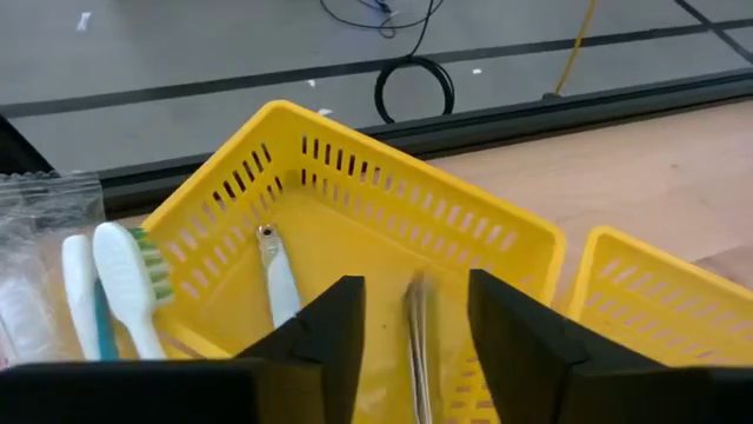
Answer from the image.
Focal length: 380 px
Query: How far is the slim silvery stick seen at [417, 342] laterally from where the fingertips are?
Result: right 8 mm
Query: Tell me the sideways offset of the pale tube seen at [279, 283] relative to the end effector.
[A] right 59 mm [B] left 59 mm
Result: B
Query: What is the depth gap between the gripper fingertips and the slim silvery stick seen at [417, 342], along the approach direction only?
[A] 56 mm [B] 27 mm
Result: A
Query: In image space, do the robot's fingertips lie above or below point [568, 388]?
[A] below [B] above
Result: B
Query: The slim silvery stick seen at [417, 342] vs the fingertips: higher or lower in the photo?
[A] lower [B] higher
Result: A
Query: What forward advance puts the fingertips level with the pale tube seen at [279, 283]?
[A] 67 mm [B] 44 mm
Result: A
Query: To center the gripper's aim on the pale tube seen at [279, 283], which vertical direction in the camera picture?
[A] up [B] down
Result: B
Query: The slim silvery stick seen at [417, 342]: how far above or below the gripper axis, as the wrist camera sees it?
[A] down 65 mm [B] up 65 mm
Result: A
